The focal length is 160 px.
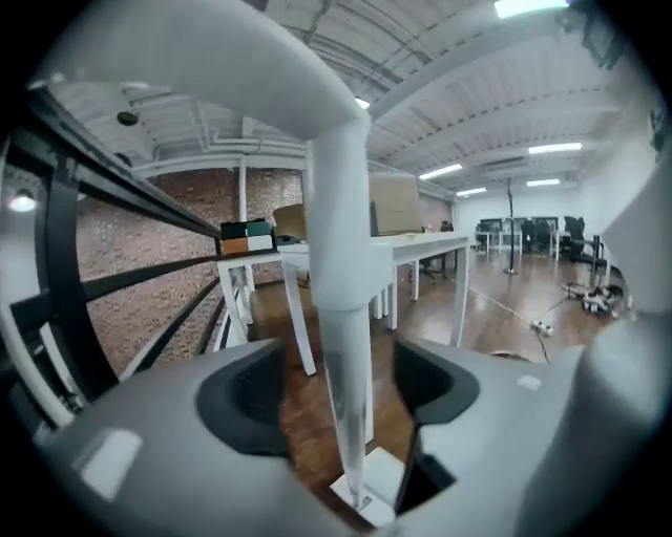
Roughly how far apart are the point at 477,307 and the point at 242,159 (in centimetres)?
401.3

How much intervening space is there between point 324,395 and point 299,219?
811mm

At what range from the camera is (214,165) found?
2090mm

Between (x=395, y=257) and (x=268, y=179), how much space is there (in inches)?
125.71

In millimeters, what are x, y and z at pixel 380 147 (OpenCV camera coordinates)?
(946, -2636, 2971)

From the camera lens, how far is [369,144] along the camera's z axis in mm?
2840

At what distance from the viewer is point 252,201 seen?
100.29 inches

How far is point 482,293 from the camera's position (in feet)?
5.10

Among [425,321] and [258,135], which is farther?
[258,135]

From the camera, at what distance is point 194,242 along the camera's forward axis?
2084mm

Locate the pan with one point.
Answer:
[370, 486]

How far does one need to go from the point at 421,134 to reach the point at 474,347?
377.2cm

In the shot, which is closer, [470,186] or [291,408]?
[291,408]

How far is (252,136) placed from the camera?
6.859 ft

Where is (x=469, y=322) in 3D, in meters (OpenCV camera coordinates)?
(1.129, 0.487, 1.084)

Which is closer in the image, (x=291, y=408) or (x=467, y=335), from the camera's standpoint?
(x=291, y=408)

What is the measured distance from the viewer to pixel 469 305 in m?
1.35

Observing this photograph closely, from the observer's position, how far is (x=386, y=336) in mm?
1101
